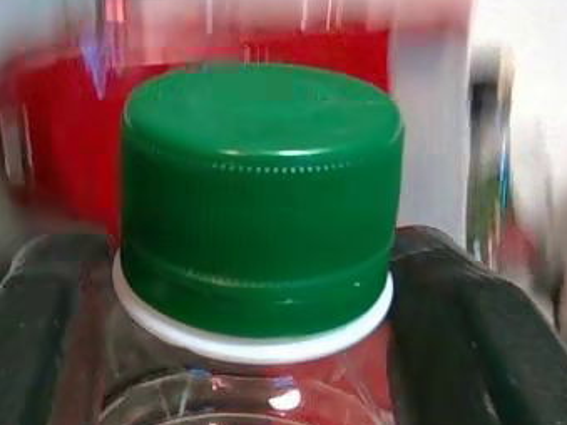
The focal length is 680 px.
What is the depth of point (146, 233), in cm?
7.0
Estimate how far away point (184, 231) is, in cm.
6.6
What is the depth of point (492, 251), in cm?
47.5
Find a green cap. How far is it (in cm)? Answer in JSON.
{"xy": [256, 198], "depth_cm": 6.2}
